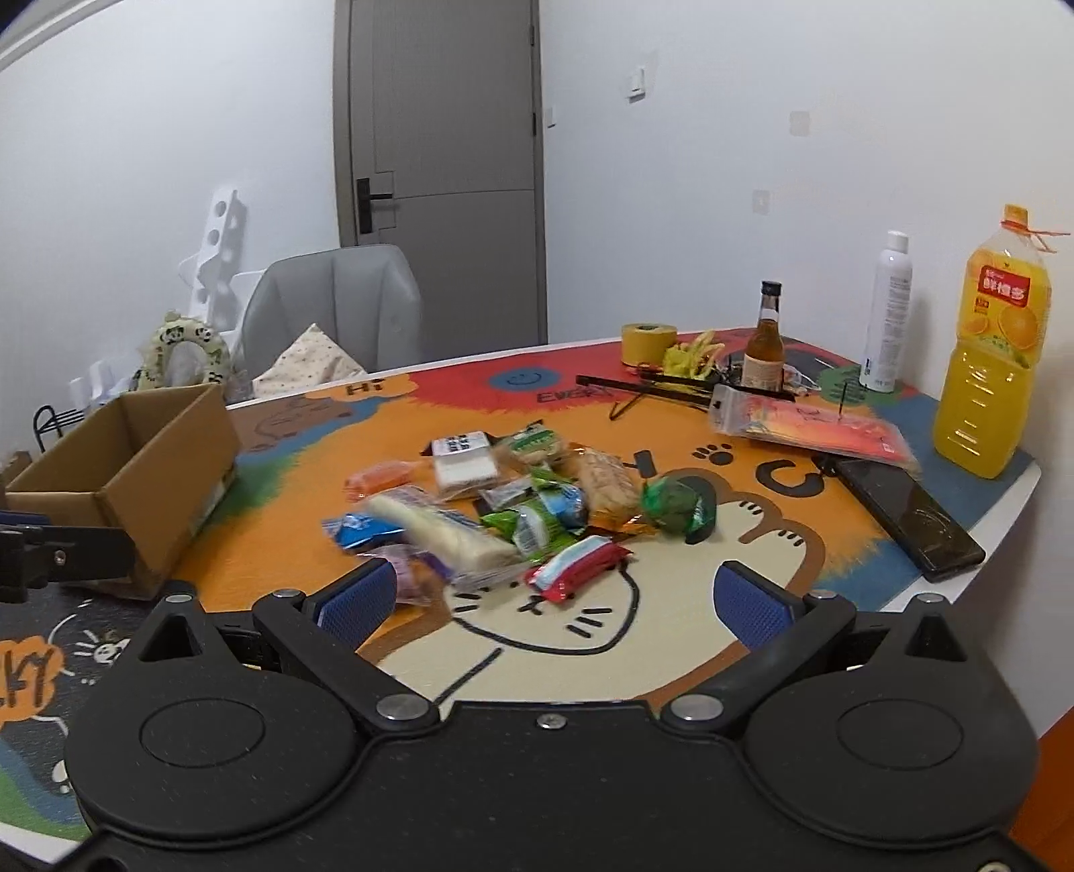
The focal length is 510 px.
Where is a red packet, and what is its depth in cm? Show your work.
Pixel: (576, 567)
Endpoints: (566, 548), (589, 583)
Size in the image = sqrt((589 - 566)^2 + (583 - 548)^2) = 42 px
True size: about 2.8 cm
Depth = focal length * true size / size in the image = 510 * 2.8 / 42 = 34.0 cm
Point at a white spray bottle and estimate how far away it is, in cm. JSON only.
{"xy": [885, 314], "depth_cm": 57.8}
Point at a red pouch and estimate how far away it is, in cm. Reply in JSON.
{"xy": [818, 422], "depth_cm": 48.3}
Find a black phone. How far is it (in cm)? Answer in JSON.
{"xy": [905, 516], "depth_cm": 34.3}
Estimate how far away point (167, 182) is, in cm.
138.8
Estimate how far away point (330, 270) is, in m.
1.160
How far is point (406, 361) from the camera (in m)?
1.151
